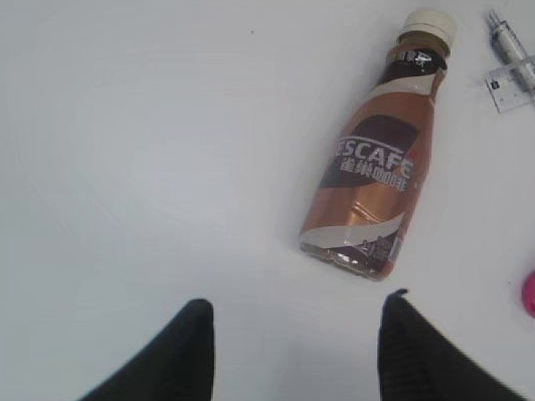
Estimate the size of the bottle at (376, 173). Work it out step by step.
Real size ≈ 16.5 cm
Edges: (339, 267), (441, 14)
Size in pixels = √((441 − 339)² + (267 − 14)²) = 273 px
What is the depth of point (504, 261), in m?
0.329
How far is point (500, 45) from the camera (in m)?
0.340
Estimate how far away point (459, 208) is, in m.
0.330
